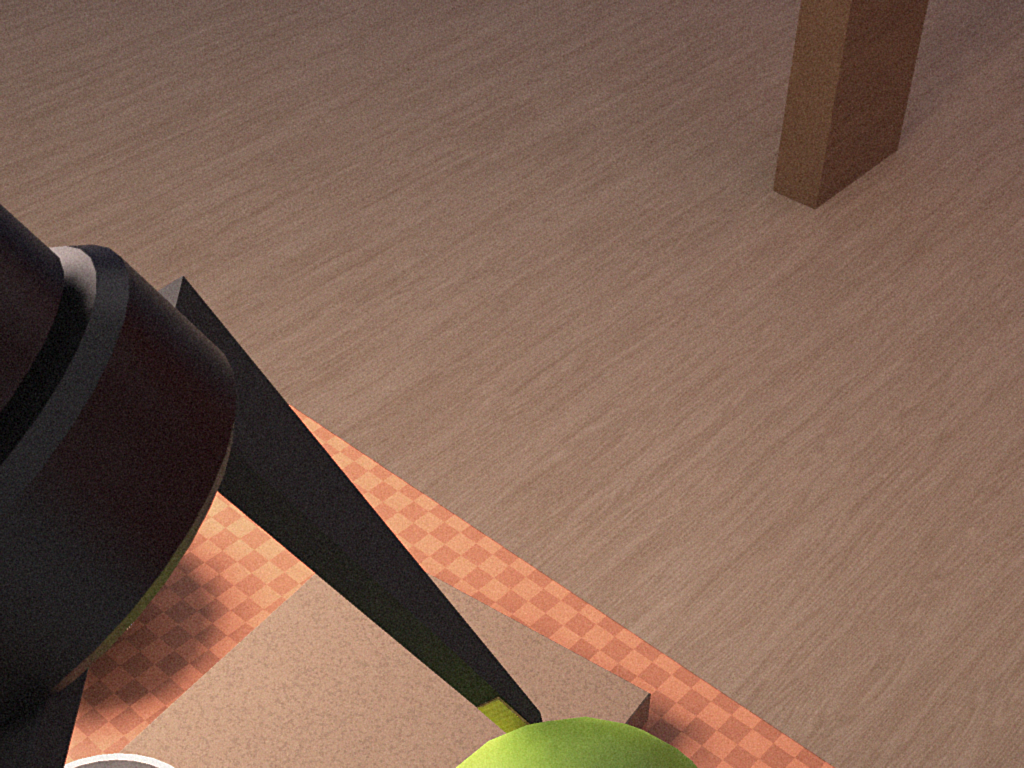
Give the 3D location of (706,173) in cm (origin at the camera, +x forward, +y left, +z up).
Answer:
(287.5, -38.5, 41.6)

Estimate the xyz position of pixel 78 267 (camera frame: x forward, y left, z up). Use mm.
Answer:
(197, 59, 16)

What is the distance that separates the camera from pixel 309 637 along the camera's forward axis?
0.742 meters

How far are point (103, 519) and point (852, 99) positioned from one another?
8.694 ft

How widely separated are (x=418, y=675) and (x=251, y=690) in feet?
0.270

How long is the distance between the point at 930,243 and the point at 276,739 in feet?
7.322

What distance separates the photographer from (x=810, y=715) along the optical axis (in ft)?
6.106

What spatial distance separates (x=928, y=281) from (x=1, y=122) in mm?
1874

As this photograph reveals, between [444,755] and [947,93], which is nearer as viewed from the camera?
[444,755]

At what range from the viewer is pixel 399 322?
8.165 ft

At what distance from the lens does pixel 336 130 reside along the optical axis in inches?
117.58

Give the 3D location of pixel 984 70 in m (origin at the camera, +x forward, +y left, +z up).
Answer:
(3.225, -1.049, 0.696)

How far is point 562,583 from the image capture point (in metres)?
2.031

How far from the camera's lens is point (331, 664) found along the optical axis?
729mm

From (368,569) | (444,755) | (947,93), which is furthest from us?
(947,93)

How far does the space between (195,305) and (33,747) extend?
10.0 cm

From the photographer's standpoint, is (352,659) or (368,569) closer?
(368,569)

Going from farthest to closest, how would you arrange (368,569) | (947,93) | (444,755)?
(947,93)
(444,755)
(368,569)

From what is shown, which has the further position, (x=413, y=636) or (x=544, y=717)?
(x=544, y=717)

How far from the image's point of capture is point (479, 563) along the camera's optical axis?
814 mm

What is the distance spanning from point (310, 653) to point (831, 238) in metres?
2.128

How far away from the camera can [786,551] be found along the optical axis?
2.084m

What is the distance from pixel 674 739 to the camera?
28.50 inches
